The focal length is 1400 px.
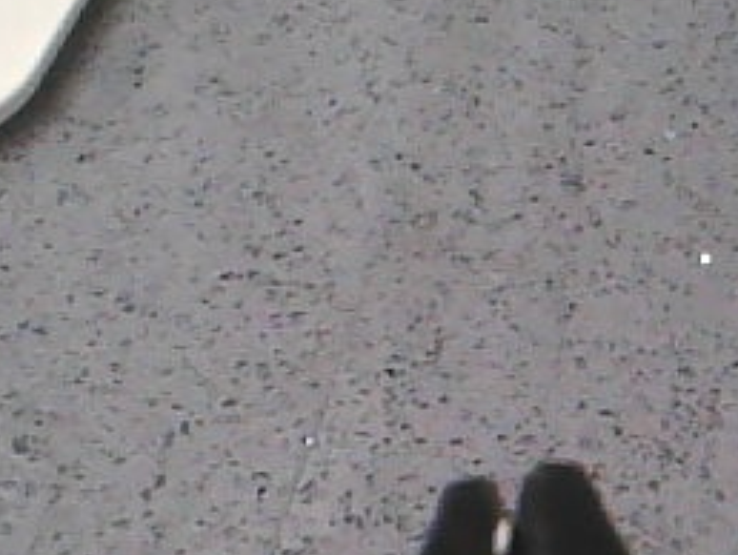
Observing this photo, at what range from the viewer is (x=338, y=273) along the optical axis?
32.8 cm

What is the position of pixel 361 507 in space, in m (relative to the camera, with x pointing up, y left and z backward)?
(-0.047, 0.001, -0.290)

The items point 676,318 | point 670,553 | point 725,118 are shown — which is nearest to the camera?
point 670,553

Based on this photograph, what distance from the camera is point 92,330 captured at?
31.5 centimetres

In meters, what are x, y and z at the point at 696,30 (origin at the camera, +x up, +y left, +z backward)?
(0.070, -0.092, -0.388)

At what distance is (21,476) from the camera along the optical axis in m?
0.292

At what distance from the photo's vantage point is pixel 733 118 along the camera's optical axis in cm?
36.7

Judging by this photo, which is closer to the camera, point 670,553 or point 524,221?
point 670,553

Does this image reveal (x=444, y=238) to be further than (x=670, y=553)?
Yes

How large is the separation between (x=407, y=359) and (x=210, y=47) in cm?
11.1

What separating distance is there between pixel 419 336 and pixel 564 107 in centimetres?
8.6

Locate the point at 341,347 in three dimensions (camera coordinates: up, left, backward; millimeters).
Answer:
(-15, 6, -315)

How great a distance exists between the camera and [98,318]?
31.7 cm

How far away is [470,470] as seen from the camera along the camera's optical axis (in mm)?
297

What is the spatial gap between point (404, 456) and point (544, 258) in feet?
0.211

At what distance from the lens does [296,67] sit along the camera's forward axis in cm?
37.0

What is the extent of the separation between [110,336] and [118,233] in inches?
1.15

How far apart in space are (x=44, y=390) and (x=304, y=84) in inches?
4.27

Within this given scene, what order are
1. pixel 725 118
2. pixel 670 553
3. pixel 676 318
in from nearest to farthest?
pixel 670 553
pixel 676 318
pixel 725 118

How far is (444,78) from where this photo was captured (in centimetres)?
37.0

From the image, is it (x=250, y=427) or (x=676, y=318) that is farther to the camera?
(x=676, y=318)

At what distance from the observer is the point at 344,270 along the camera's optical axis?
329 millimetres

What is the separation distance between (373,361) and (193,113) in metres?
0.087
